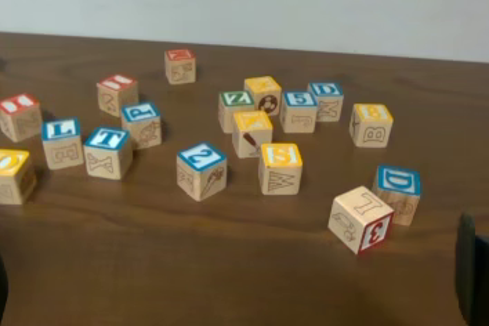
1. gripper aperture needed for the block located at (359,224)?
4.4 cm.
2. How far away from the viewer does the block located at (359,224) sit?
29.4 cm.
